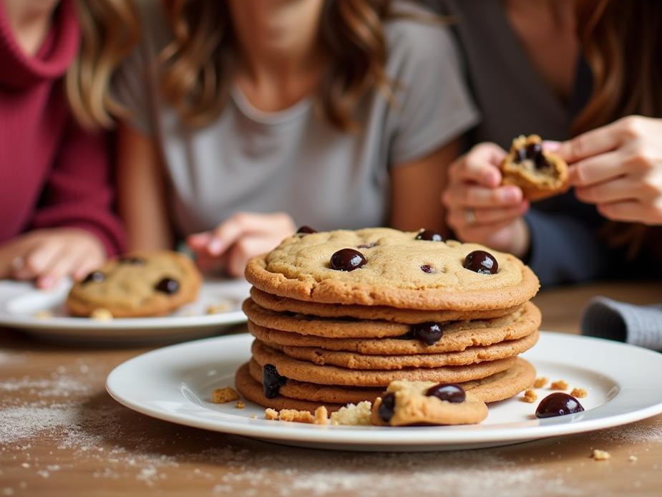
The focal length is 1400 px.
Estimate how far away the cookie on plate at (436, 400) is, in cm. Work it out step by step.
Edges: (372, 406), (487, 406)
Real size ≈ 7.1 cm
Size in pixels = 487 − 372 = 115 px
Distance = focal length × real size ÷ size in pixels = 1400 × 7.1 ÷ 115 = 86.4 cm
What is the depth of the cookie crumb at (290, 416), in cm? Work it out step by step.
Edges: (264, 413), (315, 417)
Real size ≈ 3.3 cm
Size in pixels = √((315 − 264)² + (417 − 413)²) = 51 px
Distance = focal length × real size ÷ size in pixels = 1400 × 3.3 ÷ 51 = 90.6 cm
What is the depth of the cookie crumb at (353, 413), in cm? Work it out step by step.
Edges: (330, 414), (371, 414)
Real size ≈ 2.6 cm
Size in pixels = 371 − 330 = 41 px
Distance = focal length × real size ÷ size in pixels = 1400 × 2.6 ÷ 41 = 88.8 cm
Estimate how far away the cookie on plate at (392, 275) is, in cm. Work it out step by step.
Edges: (246, 266), (539, 286)
Real size ≈ 19.5 cm
Size in pixels = √((539 − 246)² + (286 − 266)²) = 294 px
Distance = focal length × real size ÷ size in pixels = 1400 × 19.5 ÷ 294 = 92.9 cm
